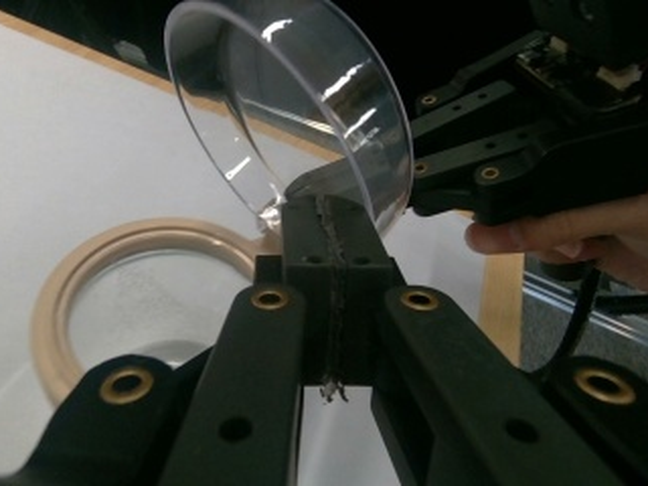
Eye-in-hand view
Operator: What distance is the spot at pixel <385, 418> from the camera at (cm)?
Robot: 8.0 centimeters
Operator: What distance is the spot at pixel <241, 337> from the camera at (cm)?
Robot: 6.6 centimeters
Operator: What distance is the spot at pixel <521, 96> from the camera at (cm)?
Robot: 16.2 centimeters
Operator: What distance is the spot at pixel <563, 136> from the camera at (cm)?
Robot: 13.4 centimeters
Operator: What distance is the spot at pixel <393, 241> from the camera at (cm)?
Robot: 32.1 centimeters
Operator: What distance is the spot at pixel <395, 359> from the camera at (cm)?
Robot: 7.1 centimeters
